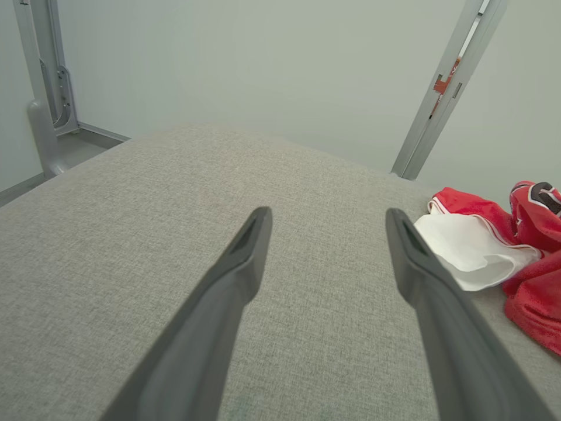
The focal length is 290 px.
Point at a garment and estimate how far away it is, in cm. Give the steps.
Location: (482, 261)
Opposite edges: (417, 221), (511, 276)
Size in the image = √((511 − 417)² + (276 − 221)²) = 109 px
True size ≈ 9.9 cm
Distance = focal length × true size ÷ size in the image = 290 × 9.9 ÷ 109 = 26.3 cm
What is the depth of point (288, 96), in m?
0.726
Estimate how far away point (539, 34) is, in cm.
57.1
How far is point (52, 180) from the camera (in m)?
0.276
